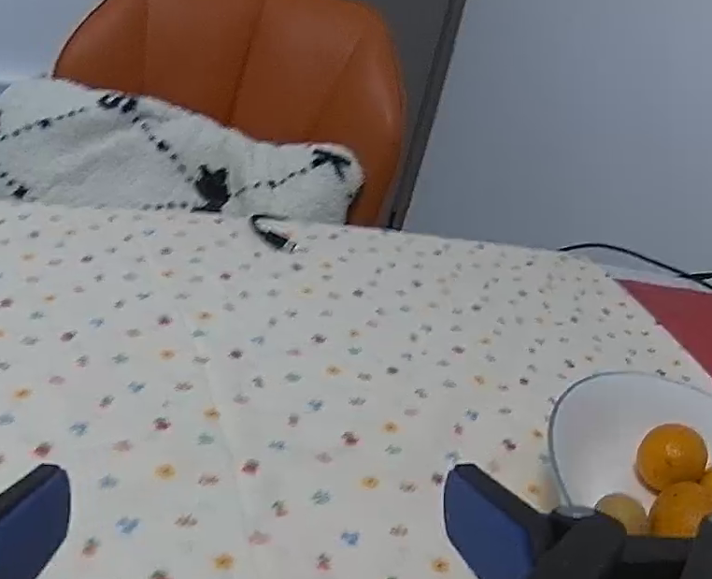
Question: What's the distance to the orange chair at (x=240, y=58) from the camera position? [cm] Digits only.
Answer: 93.7

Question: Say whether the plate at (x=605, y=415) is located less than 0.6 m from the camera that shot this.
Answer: Yes.

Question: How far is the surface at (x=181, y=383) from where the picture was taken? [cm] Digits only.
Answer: 33.3

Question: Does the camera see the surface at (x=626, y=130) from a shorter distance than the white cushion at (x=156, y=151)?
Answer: No.

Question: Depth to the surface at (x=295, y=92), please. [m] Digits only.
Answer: 0.932

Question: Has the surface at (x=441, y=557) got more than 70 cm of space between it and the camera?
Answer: No.

